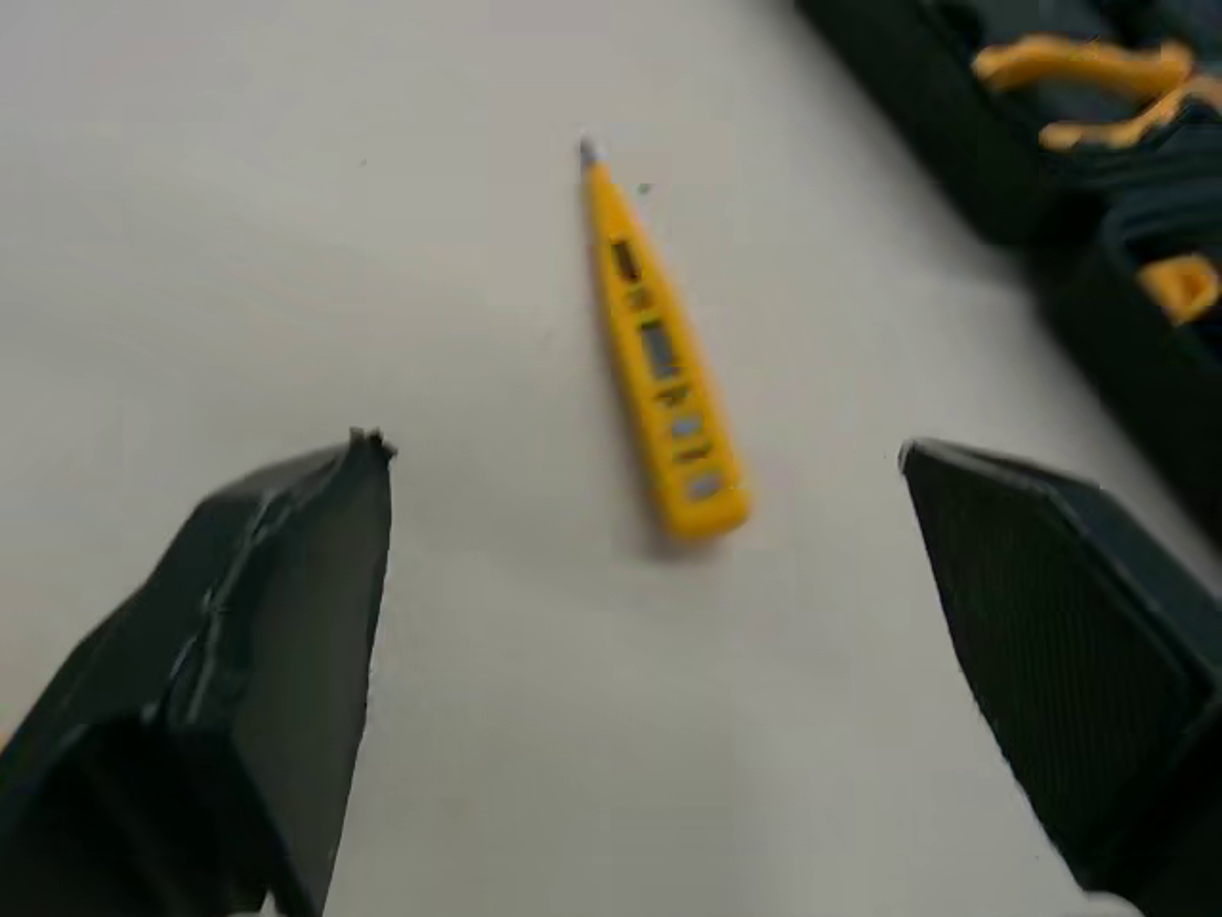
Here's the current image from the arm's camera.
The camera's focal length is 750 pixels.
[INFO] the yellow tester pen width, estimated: 1.8 cm
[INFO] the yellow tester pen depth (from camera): 16.5 cm
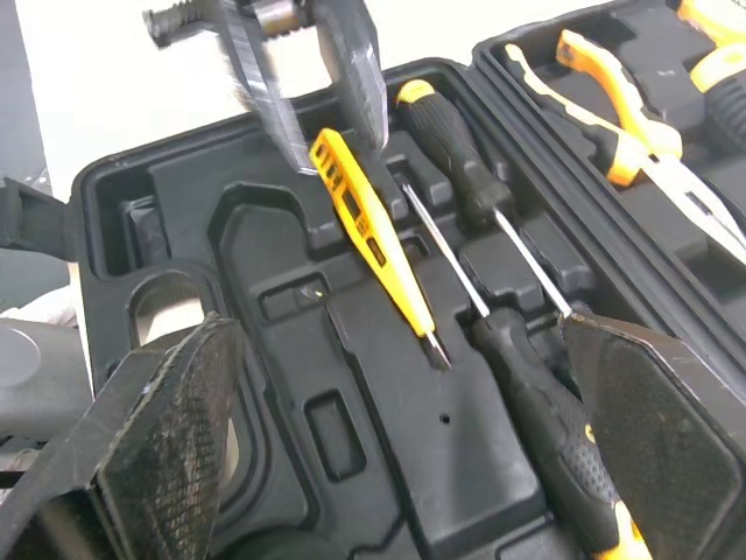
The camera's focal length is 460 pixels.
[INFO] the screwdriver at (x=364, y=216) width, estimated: 1.5 cm
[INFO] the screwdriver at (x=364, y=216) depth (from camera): 18.6 cm
